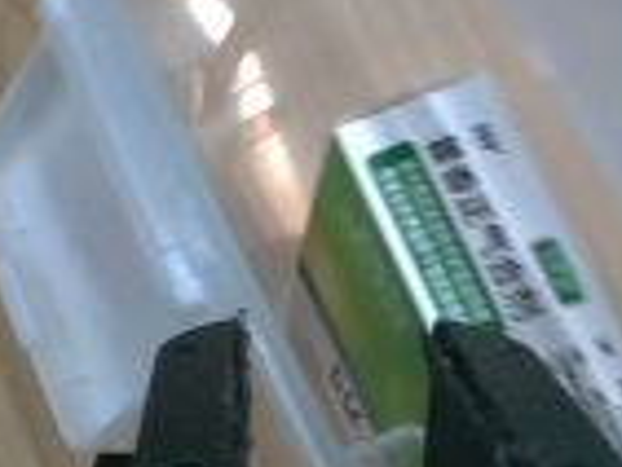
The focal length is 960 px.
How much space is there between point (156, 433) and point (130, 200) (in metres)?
0.077

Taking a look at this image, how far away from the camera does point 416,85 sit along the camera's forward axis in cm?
28.0

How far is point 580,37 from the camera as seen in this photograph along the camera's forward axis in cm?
29.0

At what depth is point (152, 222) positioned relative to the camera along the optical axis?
0.483 ft

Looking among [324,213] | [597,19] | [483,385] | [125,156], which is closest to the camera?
[483,385]

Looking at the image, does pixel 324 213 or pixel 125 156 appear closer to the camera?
pixel 125 156

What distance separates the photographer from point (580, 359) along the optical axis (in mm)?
151

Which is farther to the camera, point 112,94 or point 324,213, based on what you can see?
point 324,213

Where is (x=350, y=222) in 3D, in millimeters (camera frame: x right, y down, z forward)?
(7, -2, 170)

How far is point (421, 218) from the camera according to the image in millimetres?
158

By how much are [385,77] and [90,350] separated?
139mm

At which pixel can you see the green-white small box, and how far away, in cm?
[469, 279], 15.4 cm

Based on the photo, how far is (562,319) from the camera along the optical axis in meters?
0.153

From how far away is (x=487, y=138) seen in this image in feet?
0.539

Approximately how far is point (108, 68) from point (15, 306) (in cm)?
5.3

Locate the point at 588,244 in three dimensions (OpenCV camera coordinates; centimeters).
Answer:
(7.4, 0.4, 26.2)

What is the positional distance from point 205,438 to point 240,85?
0.205 meters

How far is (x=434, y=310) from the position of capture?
0.153 meters
